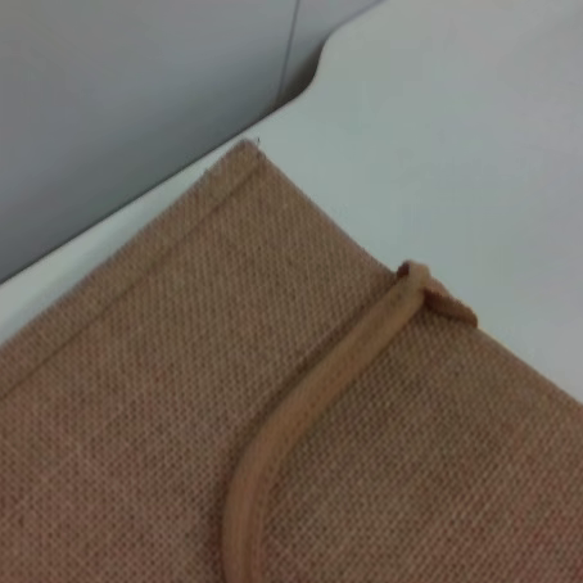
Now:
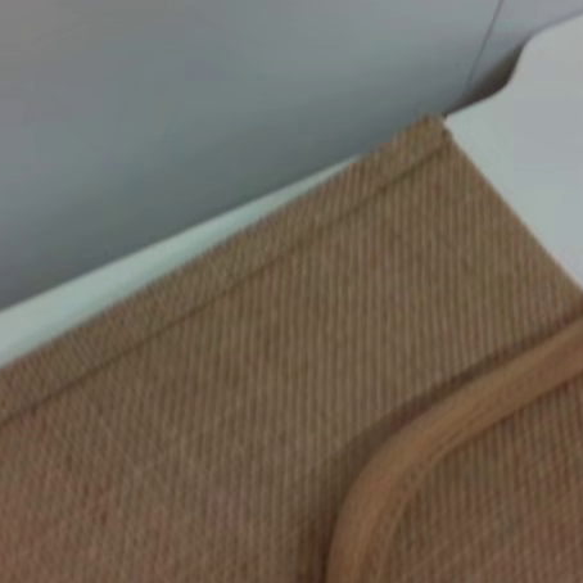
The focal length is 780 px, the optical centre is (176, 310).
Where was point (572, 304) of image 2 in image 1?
[377, 279]
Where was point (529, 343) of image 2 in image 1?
[346, 316]
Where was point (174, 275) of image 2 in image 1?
[51, 310]
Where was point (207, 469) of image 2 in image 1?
[101, 466]
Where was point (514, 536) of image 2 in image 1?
[348, 471]
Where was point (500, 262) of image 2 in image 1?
[316, 254]
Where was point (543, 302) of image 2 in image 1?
[354, 281]
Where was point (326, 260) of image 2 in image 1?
[177, 275]
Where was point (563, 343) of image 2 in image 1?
[371, 312]
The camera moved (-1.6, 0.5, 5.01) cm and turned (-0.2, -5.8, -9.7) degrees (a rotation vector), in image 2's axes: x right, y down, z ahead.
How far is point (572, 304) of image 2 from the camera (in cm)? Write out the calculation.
Match in image 1: (377, 279)
Lens distortion: small
Corrected for the turn = (377, 279) rotated by (0.2, 5.8, 9.7) degrees = (466, 317)
Disparity in x = 466 - 572 = -106 px
Pixels from centre = 466 - 176 = 290 px
Depth = (focal length * move right - pixels from centre * move ahead) / disparity = (780 * (-1.6) - 290 * 5.01) / (-106) = (-1248 - 1452.9) / (-106) = -2700.9 / (-106) = 25.5 cm
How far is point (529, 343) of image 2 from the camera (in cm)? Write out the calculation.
Match in image 1: (346, 316)
Lens distortion: small
Corrected for the turn = (346, 316) rotated by (0.2, 5.8, 9.7) degrees = (427, 350)
Disparity in x = 427 - 529 = -102 px
Pixels from centre = 427 - 176 = 251 px
Depth = (focal length * move right - pixels from centre * move ahead) / disparity = (780 * (-1.6) - 251 * 5.01) / (-102) = (-1248 - 1257.51) / (-102) = -2505.51 / (-102) = 24.6 cm
